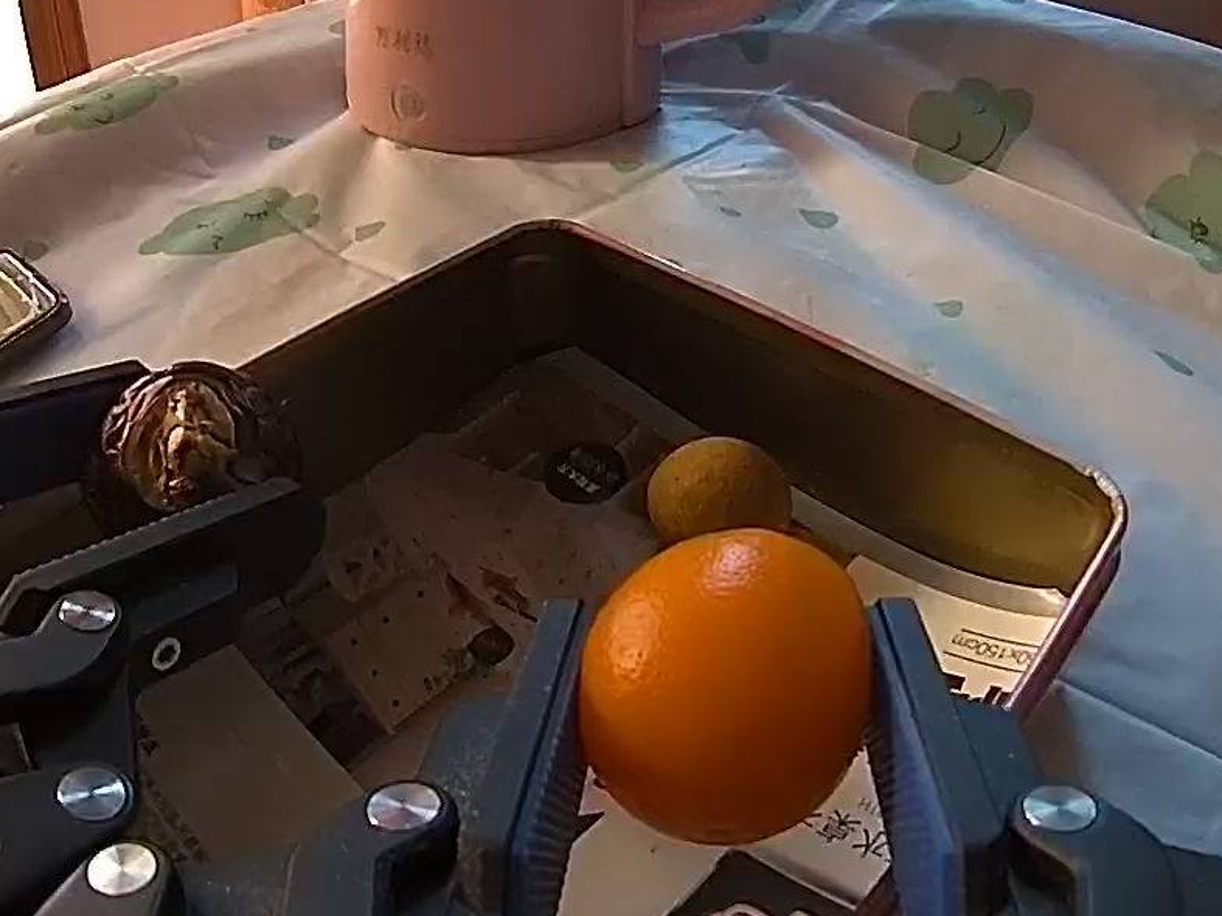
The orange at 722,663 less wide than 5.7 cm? Yes
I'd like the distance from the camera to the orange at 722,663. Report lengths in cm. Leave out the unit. 9.7
